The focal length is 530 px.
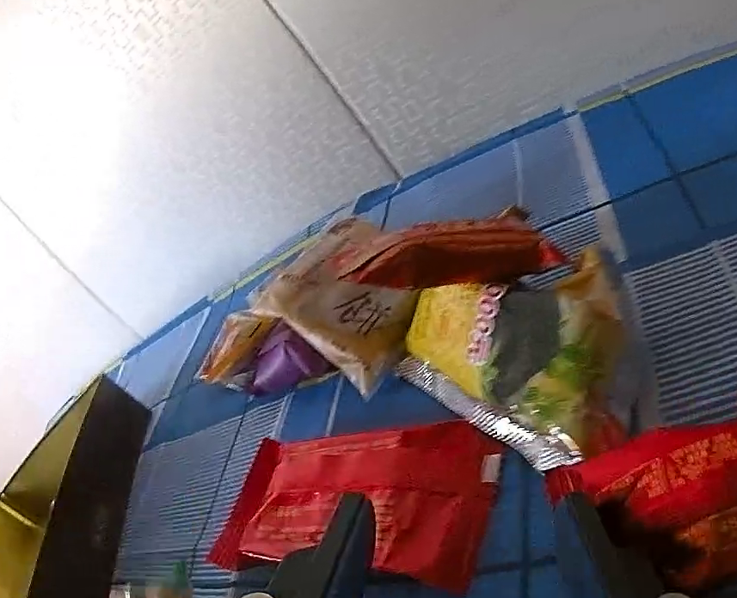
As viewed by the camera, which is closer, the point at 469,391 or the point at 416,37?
the point at 469,391

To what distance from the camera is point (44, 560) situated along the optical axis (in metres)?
0.24

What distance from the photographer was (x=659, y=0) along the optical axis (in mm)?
286

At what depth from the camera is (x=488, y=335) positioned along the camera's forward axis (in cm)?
16.1

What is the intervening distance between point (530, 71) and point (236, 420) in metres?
0.31

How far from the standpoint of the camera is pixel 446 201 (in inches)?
12.33

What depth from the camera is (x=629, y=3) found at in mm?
295

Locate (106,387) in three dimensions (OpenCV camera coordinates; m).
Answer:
(-0.210, 0.063, 0.378)

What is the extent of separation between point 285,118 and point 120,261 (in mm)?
264

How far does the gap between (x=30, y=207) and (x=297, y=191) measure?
335mm

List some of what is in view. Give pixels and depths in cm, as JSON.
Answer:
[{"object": "dark red packet", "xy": [726, 503], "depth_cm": 8.0}]

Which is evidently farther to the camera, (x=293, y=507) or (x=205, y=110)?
(x=205, y=110)

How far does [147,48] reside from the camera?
0.39 metres

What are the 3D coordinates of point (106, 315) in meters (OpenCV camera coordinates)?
(-0.330, 0.012, 0.605)

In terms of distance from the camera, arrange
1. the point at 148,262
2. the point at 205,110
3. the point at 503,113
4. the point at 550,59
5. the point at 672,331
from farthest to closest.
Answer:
1. the point at 148,262
2. the point at 205,110
3. the point at 503,113
4. the point at 550,59
5. the point at 672,331

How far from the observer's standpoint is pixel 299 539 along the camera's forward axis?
0.564 feet

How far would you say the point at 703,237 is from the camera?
6.59 inches

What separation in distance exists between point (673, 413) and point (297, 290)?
171 mm
